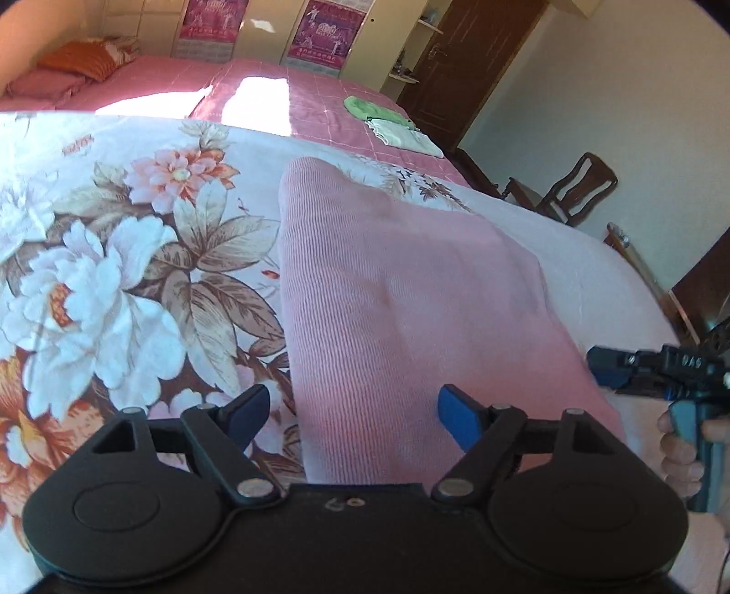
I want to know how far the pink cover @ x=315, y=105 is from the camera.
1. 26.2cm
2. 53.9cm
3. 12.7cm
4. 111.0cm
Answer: 4
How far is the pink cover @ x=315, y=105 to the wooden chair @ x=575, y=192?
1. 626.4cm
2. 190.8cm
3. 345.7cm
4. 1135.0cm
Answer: 2
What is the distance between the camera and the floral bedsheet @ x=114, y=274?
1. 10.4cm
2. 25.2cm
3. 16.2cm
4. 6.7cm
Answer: 3
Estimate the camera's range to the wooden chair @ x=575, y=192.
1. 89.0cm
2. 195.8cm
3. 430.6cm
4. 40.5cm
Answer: 2
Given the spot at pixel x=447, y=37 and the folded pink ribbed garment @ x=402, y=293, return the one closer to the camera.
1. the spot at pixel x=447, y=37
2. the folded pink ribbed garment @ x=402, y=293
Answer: 2
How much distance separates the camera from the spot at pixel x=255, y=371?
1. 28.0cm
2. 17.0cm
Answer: 2
